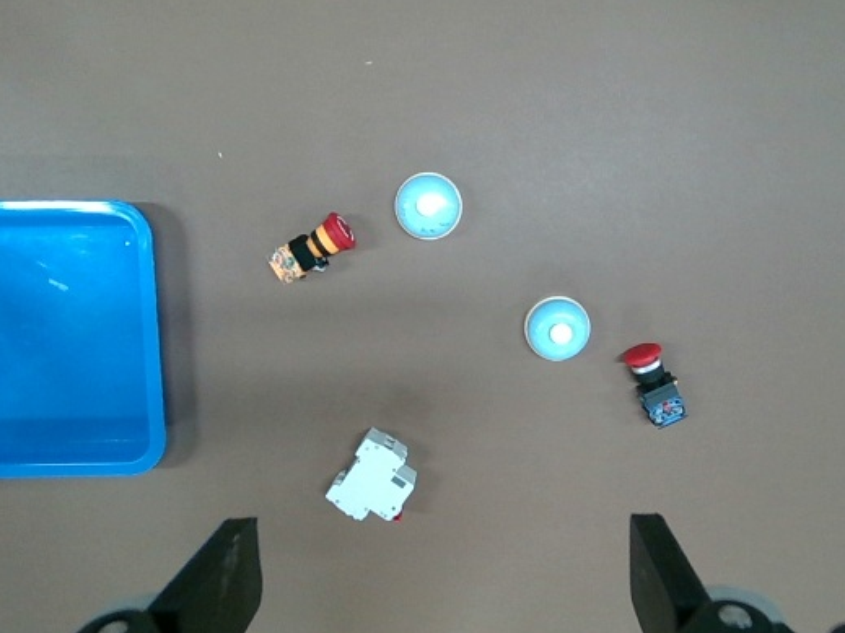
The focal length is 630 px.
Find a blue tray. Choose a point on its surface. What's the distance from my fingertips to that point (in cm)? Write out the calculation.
Where the fingertips would meet: at (444, 528), depth: about 16.4 cm
Blue tray: at (61, 336), depth: about 61.9 cm
Ahead = object depth - fingertip depth = 61.9 - 16.4 = 45.5 cm
Right of the fingertips: about -41.1 cm
Down from the fingertips: about -2.3 cm
Total distance = sqrt(ahead^2 + right^2 + down^2) = sqrt(45.5^2 + (-41.1)^2 + (-2.3)^2) = 61.4 cm
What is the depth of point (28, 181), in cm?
60.1
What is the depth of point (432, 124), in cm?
60.2
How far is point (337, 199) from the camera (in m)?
0.609
